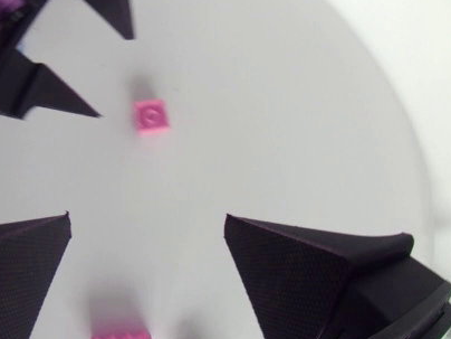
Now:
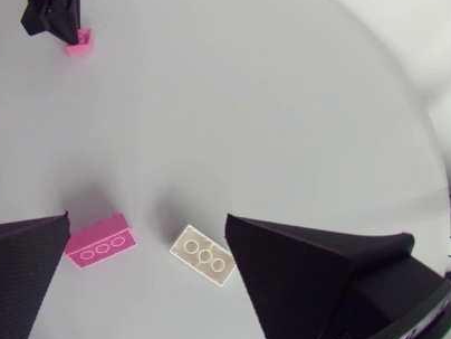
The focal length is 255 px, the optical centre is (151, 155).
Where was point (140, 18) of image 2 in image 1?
[219, 90]
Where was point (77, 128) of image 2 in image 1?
[119, 223]
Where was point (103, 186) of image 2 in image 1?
[133, 292]
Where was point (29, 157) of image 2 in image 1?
hidden
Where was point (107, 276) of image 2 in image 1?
out of view
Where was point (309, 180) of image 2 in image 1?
hidden
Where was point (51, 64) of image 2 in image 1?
[102, 123]
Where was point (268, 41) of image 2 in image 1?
[335, 158]
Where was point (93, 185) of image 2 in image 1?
[124, 288]
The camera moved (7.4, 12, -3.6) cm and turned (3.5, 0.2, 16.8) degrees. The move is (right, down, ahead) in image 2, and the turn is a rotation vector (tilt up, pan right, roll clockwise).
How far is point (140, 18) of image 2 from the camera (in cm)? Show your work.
Match in image 1: (219, 90)
Lens distortion: too large to triangulate
Estimated depth ≈ 33.4 cm
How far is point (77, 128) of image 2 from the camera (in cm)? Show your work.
Match in image 1: (119, 223)
Lens distortion: small
With the camera's turn undone = (119, 223) rotated by (-3.5, -0.2, -16.8) degrees = (141, 246)
Disparity in y = 246 − 128 = 118 px
Pixels from centre = 246 − 155 = 91 px
Depth = (focal length × move down − pixels from centre × move ahead) ÷ disparity = (255 × 12 − 91 × (-3.6)) ÷ 118 = (3060 − (-327.6)) ÷ 118 = 3387.6 ÷ 118 = 28.7 cm
